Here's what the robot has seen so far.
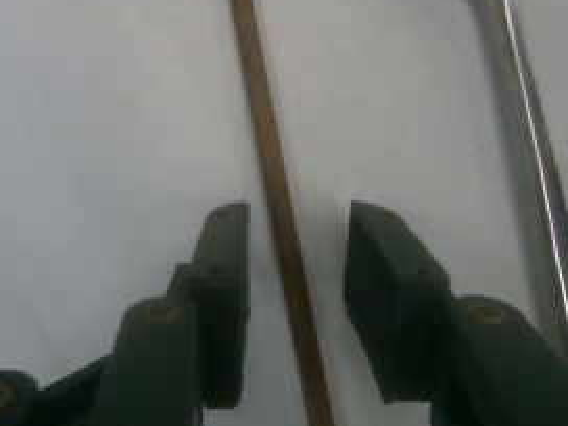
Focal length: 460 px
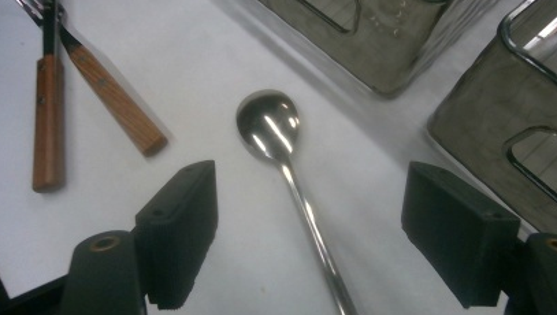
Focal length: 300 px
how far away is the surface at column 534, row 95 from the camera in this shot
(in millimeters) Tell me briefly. Maybe 100 millimeters.
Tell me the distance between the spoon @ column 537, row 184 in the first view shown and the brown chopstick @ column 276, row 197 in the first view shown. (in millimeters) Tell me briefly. roughly 65 millimeters
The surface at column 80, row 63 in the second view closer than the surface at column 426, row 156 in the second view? no
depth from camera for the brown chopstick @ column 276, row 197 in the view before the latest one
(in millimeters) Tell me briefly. Maybe 116 millimeters.
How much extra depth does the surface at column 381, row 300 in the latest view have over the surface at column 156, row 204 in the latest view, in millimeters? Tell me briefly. Around 75 millimeters deeper.
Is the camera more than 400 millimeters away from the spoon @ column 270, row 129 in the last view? no
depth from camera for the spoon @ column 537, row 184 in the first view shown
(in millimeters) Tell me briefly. The depth is 117 millimeters.
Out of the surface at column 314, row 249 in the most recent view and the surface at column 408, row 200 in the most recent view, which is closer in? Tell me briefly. Should be the surface at column 408, row 200 in the most recent view.
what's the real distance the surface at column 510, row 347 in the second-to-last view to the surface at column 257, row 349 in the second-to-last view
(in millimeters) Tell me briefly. I get 70 millimeters.
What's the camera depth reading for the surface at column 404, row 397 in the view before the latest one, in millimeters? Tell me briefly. Roughly 77 millimeters from the viewpoint.
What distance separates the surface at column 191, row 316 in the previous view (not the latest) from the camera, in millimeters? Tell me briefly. Roughly 67 millimeters from the viewpoint.
